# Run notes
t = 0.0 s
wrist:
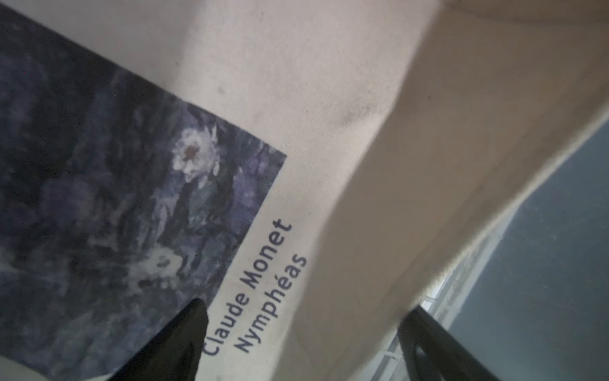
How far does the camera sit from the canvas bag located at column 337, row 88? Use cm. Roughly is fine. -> I'd say 11 cm.
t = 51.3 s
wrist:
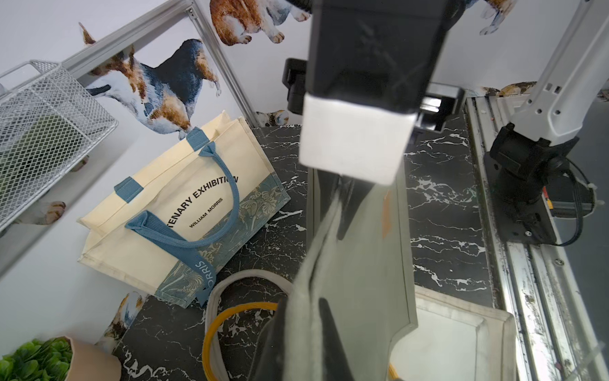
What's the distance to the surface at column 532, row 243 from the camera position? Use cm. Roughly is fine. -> Depth: 39 cm.
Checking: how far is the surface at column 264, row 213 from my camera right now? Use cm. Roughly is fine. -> Its depth is about 58 cm.
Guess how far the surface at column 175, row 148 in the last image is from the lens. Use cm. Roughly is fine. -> Close to 48 cm.
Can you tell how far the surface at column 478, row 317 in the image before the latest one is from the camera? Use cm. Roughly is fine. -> 24 cm from the camera.
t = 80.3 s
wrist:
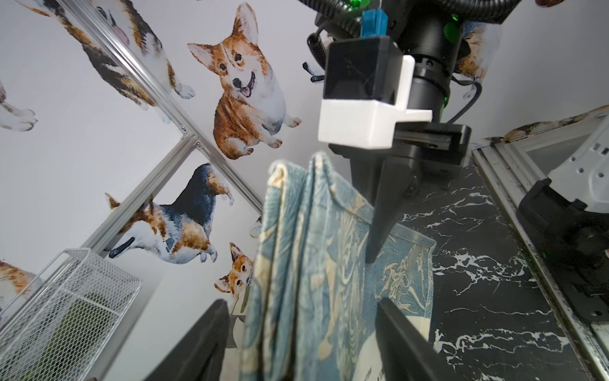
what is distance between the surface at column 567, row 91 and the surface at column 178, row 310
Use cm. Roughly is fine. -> They're about 103 cm apart.
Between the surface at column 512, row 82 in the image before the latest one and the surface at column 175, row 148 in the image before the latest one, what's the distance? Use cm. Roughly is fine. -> Around 83 cm.
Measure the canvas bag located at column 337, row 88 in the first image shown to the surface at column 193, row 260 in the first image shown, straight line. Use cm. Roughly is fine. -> Approximately 12 cm.
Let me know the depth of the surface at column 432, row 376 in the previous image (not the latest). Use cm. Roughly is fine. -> Somewhere near 30 cm.
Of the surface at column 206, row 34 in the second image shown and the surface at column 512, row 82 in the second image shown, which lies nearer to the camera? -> The surface at column 512, row 82 in the second image shown is in front.
